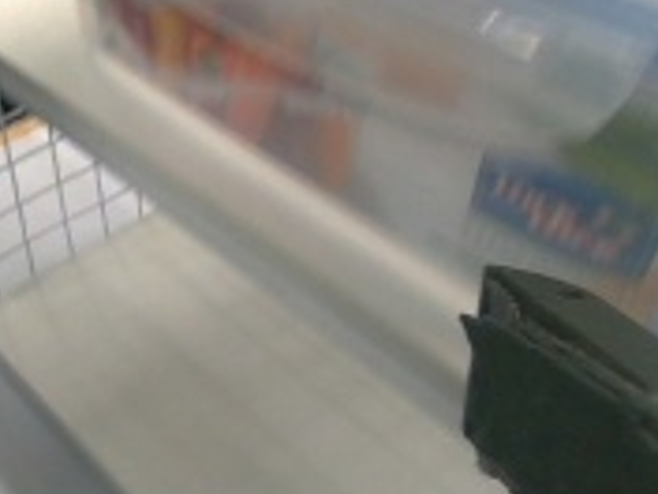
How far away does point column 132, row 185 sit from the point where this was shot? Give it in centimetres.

21.1 cm.

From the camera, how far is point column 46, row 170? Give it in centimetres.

50.4 cm.

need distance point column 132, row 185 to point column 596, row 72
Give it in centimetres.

12.2 cm.

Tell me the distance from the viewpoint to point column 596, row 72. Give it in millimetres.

128 mm.

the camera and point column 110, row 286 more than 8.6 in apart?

Yes.

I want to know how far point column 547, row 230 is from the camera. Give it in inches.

5.8 in.

